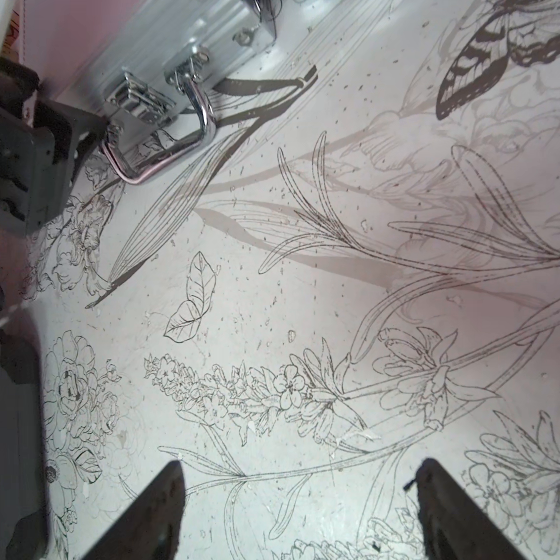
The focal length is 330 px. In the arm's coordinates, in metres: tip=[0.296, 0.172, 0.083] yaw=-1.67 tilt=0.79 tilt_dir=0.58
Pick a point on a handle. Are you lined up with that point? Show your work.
Handle: at (200, 138)
Where the gripper would land if lowered straight down: (387, 423)
Gap right in the image: about -0.127 m
Gap up in the image: about 0.168 m
Image right, in the arm's axes = (cos(yaw), sin(yaw)) = (cos(-1.67), sin(-1.67)) = (-0.099, -0.995)
Image up, in the arm's axes = (-sin(yaw), cos(yaw)) = (0.995, -0.099)
Move = gap right * image right + gap up * image up = -0.127 * (-0.099, -0.995) + 0.168 * (0.995, -0.099) = (0.180, 0.110) m
New position = tip + move = (0.296, 0.172) + (0.180, 0.110) = (0.476, 0.282) m
Length of the move = sqrt(0.180^2 + 0.110^2) = 0.211 m
Lined up (within 0.02 m)? 0.211 >= 0.02, so no
